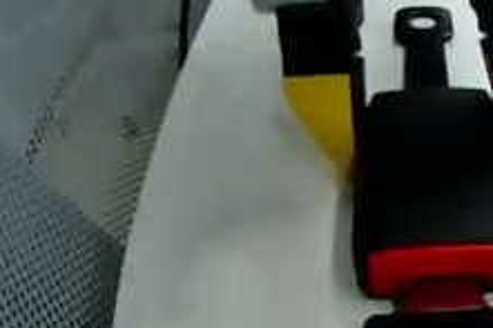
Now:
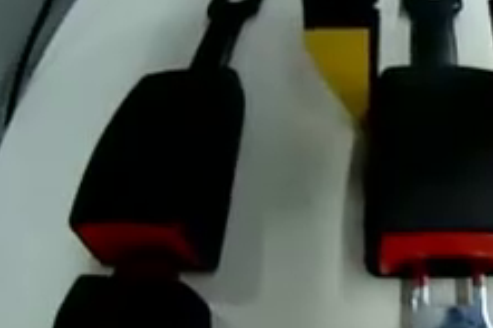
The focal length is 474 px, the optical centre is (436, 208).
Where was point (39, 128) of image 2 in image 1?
[201, 155]
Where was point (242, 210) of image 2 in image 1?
out of view
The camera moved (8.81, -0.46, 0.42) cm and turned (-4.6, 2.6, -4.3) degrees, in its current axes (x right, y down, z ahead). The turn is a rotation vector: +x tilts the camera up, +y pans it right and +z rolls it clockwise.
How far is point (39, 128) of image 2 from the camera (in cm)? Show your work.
Match in image 1: (201, 155)
Lens distortion: too large to triangulate
Depth by eye ≈ 16.4 cm
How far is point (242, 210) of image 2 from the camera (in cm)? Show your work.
Match in image 1: out of view, so can't triangulate
Depth by eye ≈ 15.6 cm
